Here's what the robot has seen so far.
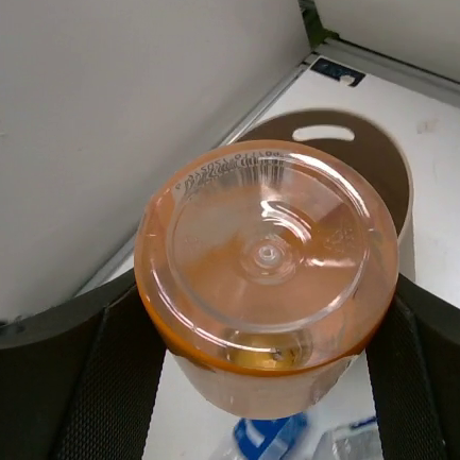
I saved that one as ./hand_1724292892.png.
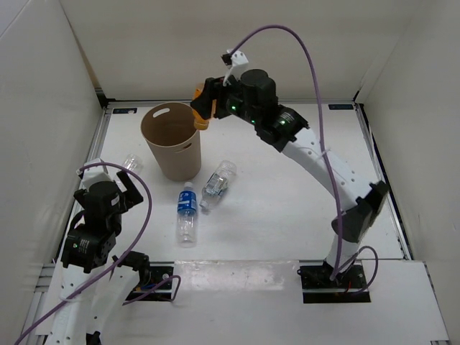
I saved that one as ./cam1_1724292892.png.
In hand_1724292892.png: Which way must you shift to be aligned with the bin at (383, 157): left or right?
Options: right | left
right
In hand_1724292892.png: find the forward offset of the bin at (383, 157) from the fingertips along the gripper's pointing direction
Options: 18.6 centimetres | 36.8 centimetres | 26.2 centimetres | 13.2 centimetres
18.6 centimetres
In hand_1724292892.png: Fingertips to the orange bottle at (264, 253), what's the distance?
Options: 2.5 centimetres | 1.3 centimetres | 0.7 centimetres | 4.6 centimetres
4.6 centimetres
